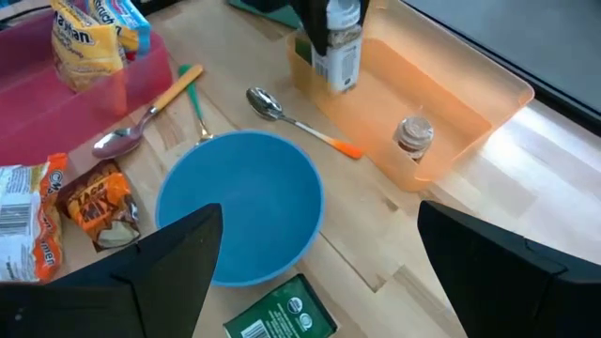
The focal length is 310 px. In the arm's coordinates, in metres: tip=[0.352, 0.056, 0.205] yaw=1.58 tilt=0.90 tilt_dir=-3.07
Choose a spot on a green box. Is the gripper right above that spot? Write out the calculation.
Green box: pixel (281, 318)
Where the gripper would land: (327, 301)
Error right in the image ~ -0.039 m
Error up in the image ~ -0.018 m
Image right, in the arm's axes = (cos(yaw), sin(yaw)) = (cos(1.58), sin(1.58)) = (-0.009, 1.000)
Image up, in the arm's axes = (-sin(yaw), cos(yaw)) = (-1.000, -0.009)
Move = error right * image right + error up * image up = -0.039 * (-0.009, 1.000) + (-0.018) * (-1.000, -0.009) = (0.018, -0.039) m
Goal = tip + move = (0.352, 0.056) + (0.018, -0.039) = (0.370, 0.017) m
Length of the move = sqrt(0.018**2 + (-0.039)**2) = 0.043 m
Lined up (within 0.02 m)? 0.043 >= 0.02, so no
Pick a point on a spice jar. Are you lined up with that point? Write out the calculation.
Spice jar: pixel (340, 49)
Where the gripper would land: (327, 301)
Error right in the image ~ 0.023 m
Error up in the image ~ 0.232 m
Image right, in the arm's axes = (cos(yaw), sin(yaw)) = (cos(1.58), sin(1.58)) = (-0.009, 1.000)
Image up, in the arm's axes = (-sin(yaw), cos(yaw)) = (-1.000, -0.009)
Move = error right * image right + error up * image up = 0.023 * (-0.009, 1.000) + 0.232 * (-1.000, -0.009) = (-0.232, 0.021) m
Goal = tip + move = (0.352, 0.056) + (-0.232, 0.021) = (0.120, 0.077) m
Length of the move = sqrt((-0.232)**2 + 0.021**2) = 0.233 m
Lined up (within 0.02 m)? 0.233 >= 0.02, so no
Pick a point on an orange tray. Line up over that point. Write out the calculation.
Orange tray: pixel (451, 89)
Where the gripper would land: (327, 301)
Error right in the image ~ 0.187 m
Error up in the image ~ 0.278 m
Image right, in the arm's axes = (cos(yaw), sin(yaw)) = (cos(1.58), sin(1.58)) = (-0.009, 1.000)
Image up, in the arm's axes = (-sin(yaw), cos(yaw)) = (-1.000, -0.009)
Move = error right * image right + error up * image up = 0.187 * (-0.009, 1.000) + 0.278 * (-1.000, -0.009) = (-0.280, 0.184) m
Goal = tip + move = (0.352, 0.056) + (-0.280, 0.184) = (0.072, 0.240) m
Length of the move = sqrt((-0.280)**2 + 0.184**2) = 0.335 m
Lined up before moving (within 0.02 m)? 0.335 >= 0.02, so no
